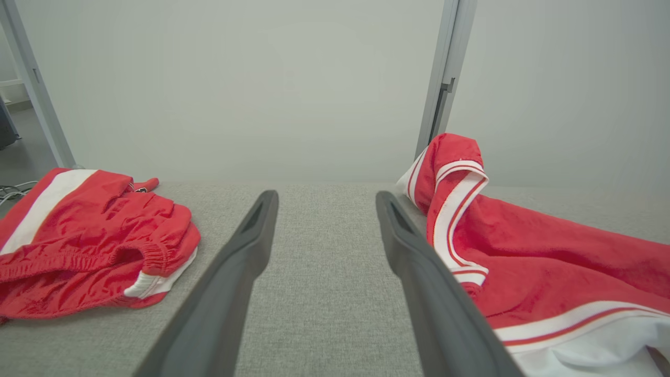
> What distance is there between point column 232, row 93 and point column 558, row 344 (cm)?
Just about 68.8 cm.
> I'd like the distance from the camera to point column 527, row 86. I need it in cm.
Somewhere near 59.7 cm.
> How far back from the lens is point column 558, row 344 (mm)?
Close to 169 mm.
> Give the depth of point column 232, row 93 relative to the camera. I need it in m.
I'd estimate 0.619 m.
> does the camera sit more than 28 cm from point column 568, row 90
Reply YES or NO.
YES
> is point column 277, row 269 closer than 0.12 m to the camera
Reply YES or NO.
NO
